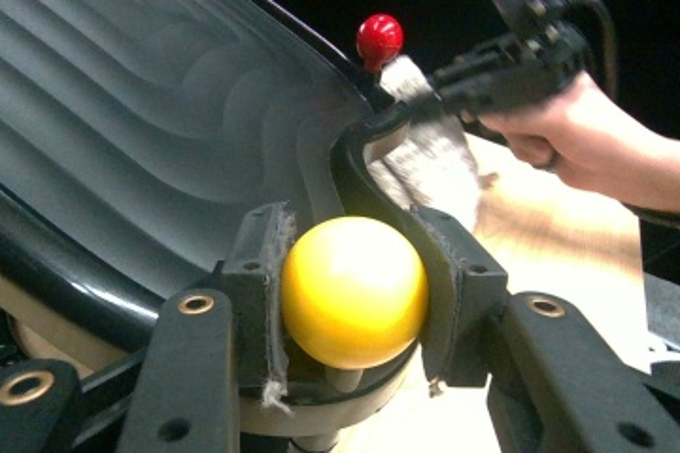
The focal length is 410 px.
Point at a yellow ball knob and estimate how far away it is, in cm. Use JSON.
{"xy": [354, 287], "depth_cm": 8.2}
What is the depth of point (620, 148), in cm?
29.0
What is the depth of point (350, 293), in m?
0.082
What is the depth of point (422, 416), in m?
0.216
